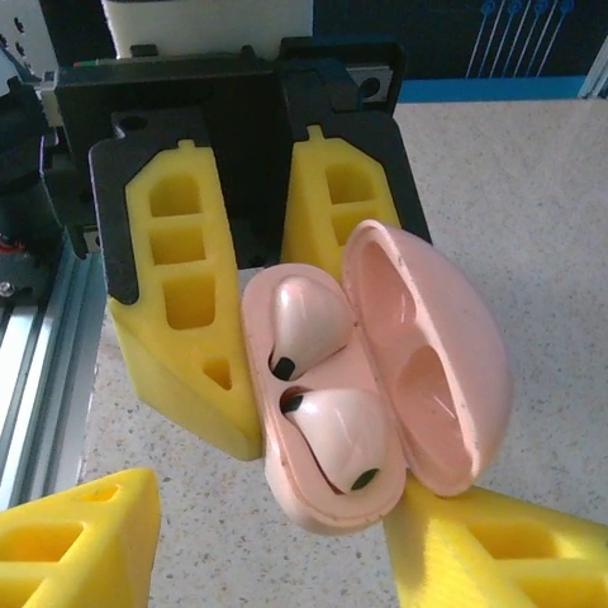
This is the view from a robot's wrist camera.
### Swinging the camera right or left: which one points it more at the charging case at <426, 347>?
right

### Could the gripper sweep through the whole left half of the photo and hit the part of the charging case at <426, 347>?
no

